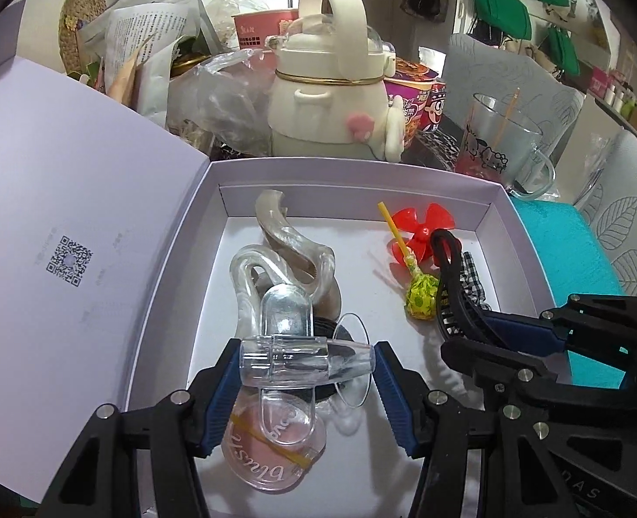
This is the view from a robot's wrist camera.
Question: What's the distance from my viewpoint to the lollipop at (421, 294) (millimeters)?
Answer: Approx. 151mm.

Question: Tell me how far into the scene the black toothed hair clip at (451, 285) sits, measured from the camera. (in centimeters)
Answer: Approx. 12.8cm.

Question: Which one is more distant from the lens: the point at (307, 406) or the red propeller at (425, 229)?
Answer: The red propeller at (425, 229).

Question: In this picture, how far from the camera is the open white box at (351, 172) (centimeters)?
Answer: Approx. 17.7cm.

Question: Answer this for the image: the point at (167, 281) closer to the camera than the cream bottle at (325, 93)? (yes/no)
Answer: Yes.

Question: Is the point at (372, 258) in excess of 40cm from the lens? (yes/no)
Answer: No.

